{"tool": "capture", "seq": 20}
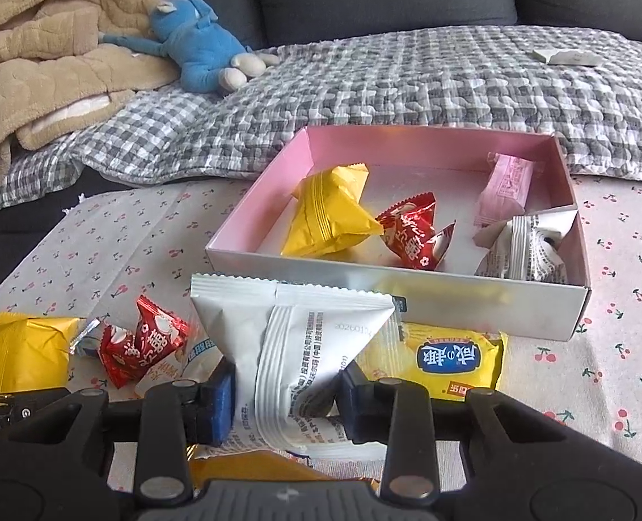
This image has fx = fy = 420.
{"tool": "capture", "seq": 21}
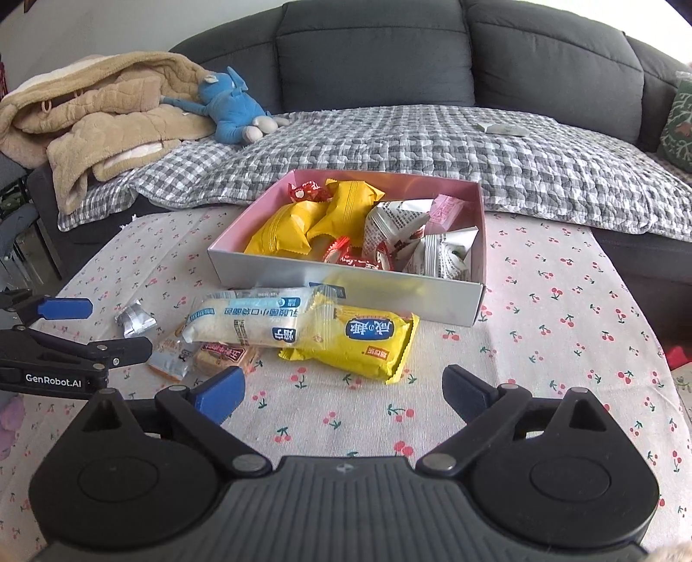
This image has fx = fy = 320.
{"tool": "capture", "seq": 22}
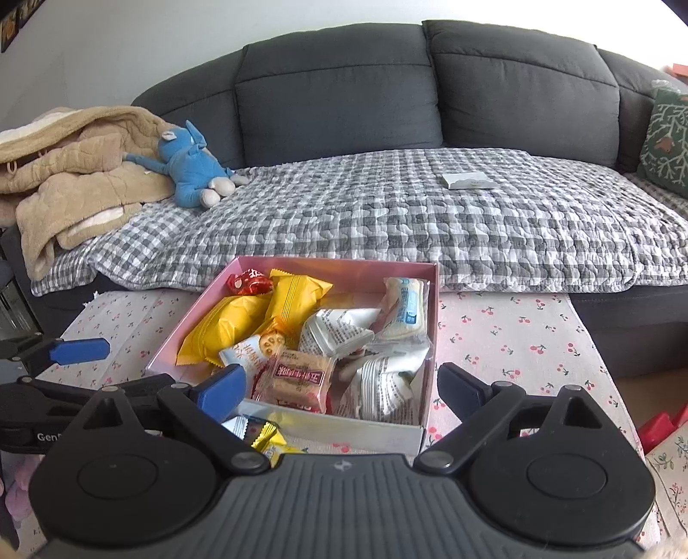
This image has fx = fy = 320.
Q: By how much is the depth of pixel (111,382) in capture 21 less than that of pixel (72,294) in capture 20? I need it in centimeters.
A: 13.1 cm
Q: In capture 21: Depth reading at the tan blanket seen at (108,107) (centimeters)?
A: 62.4 cm
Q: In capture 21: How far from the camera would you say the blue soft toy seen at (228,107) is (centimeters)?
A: 68.9 cm
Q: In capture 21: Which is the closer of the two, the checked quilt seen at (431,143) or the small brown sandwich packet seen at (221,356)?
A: the small brown sandwich packet
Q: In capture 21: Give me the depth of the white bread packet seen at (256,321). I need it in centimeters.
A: 21.8 cm
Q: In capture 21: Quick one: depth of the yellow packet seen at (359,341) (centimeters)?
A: 22.0 cm
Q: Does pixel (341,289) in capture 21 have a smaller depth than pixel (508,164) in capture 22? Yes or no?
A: yes
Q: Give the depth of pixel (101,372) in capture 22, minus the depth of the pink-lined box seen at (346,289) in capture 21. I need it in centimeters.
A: 6.4 cm
